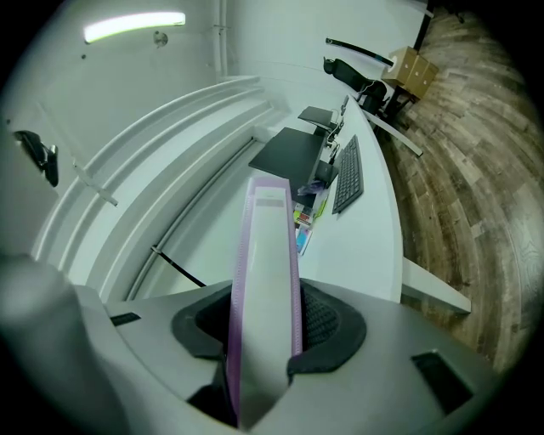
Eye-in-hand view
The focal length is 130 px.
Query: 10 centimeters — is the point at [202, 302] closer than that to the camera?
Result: Yes.
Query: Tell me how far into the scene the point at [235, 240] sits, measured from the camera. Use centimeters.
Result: 98.4 centimeters from the camera.
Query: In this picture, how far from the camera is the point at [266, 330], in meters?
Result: That's 0.068 meters.
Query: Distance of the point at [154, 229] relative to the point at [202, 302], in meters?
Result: Straight line: 1.163 meters.
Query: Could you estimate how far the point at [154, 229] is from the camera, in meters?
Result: 0.814 meters.
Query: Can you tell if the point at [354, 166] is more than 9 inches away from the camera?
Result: Yes.
